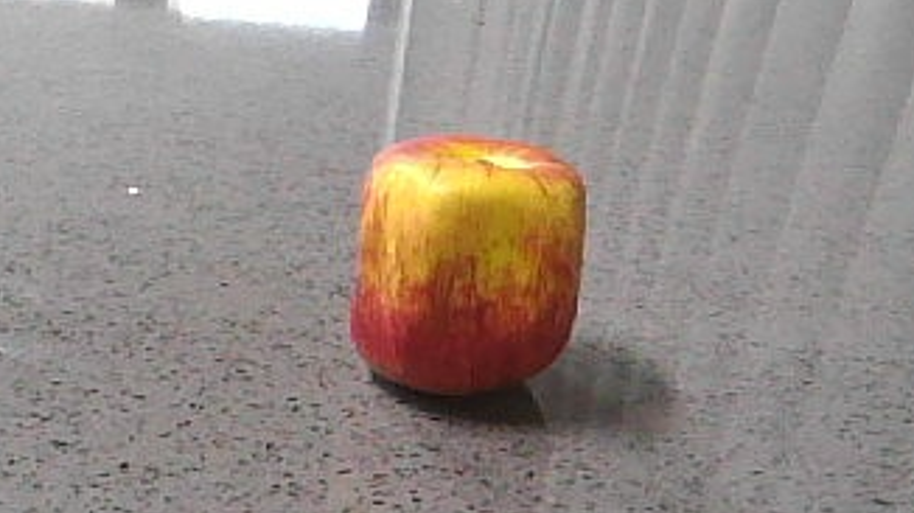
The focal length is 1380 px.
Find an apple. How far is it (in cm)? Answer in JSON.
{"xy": [469, 264], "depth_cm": 36.2}
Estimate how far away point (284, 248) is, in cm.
48.3
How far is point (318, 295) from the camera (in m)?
0.45
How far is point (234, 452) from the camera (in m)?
0.35
